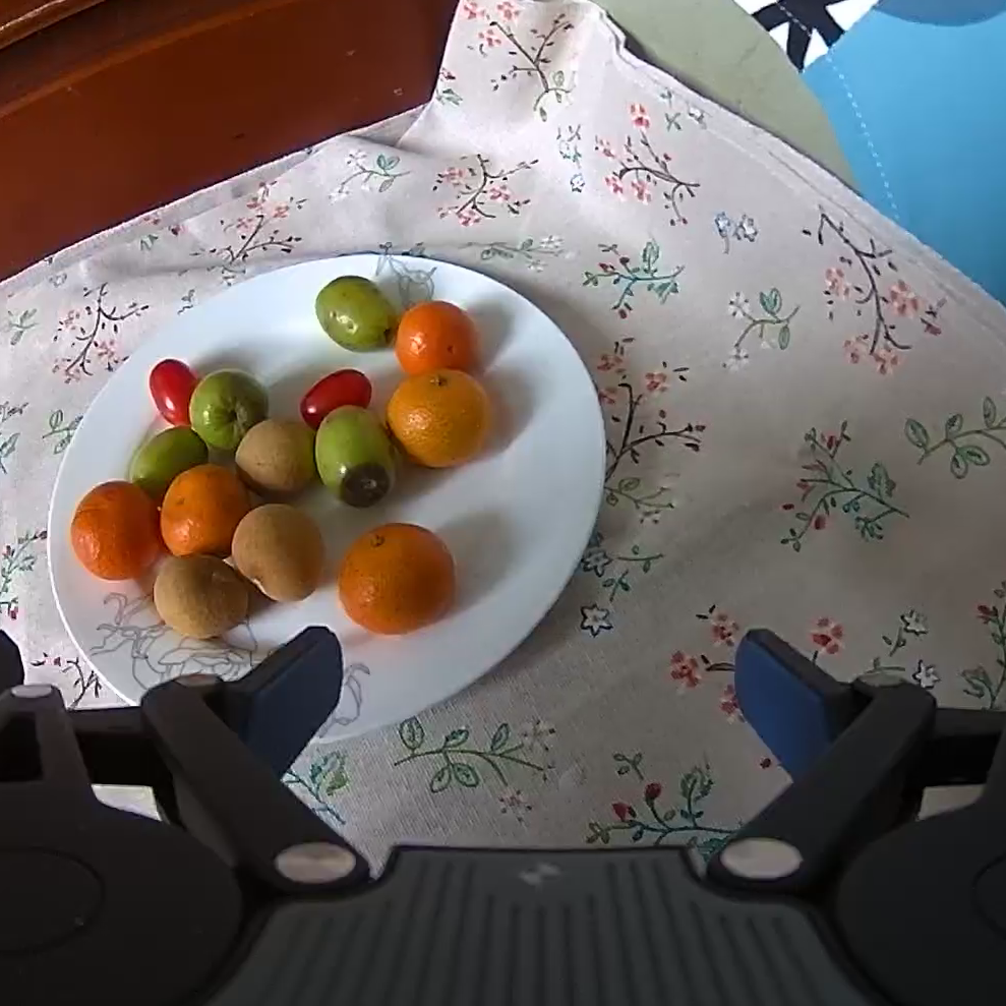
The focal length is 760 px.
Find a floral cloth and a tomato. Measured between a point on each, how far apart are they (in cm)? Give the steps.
Floral cloth: at (849, 460), depth ~ 24.0 cm
Tomato: at (346, 387), depth ~ 26.3 cm
Gap in the image plane ~ 17.5 cm
Depth gap = 26.3 - 24.0 = 2.3 cm
Distance = sqrt(gap in the image plane**2 + depth gap**2) = sqrt(17.5**2 + 2.3**2) = 17.7 cm
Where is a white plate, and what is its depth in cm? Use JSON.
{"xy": [516, 515], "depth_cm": 24.2}
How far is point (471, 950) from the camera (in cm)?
4.7
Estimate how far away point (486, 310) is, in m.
0.292
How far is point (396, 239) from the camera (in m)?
0.344
